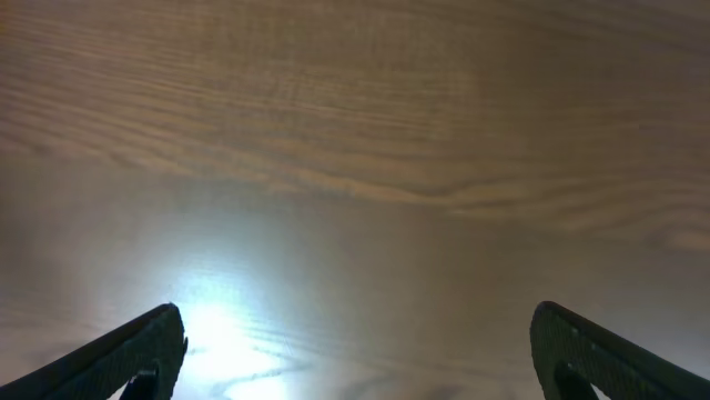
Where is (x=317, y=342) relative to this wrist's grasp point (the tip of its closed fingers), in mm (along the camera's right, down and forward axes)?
(-36, 117, 283)

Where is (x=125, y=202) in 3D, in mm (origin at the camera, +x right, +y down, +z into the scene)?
(-233, 5, 369)

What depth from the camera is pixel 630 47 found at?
35.8 centimetres

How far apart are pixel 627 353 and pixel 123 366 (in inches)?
3.81

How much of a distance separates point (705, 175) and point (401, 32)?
0.34 meters

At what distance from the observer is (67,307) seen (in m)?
0.38

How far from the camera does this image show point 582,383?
8.0cm

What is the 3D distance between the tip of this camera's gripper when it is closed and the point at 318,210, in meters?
0.28

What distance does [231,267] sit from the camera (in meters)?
0.37

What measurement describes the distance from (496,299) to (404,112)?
21.5 centimetres

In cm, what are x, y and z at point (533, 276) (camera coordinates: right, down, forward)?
(18.9, 8.1, 37.3)

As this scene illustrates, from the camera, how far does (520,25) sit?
1.171 ft

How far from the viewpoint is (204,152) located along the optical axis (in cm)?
36.6

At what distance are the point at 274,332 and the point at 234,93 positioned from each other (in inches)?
9.82

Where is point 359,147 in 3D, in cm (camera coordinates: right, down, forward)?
(0.8, -5.2, 36.5)

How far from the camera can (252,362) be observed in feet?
1.25

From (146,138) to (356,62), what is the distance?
0.23 meters

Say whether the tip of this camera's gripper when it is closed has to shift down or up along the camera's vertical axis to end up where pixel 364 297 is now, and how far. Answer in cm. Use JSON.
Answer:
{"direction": "down", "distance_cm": 6.8}

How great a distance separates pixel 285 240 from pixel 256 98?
0.15 m

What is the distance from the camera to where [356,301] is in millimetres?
375

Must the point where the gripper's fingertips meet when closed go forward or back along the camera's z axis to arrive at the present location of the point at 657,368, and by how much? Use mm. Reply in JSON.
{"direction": "back", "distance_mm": 34}

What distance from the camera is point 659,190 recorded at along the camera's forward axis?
14.44 inches
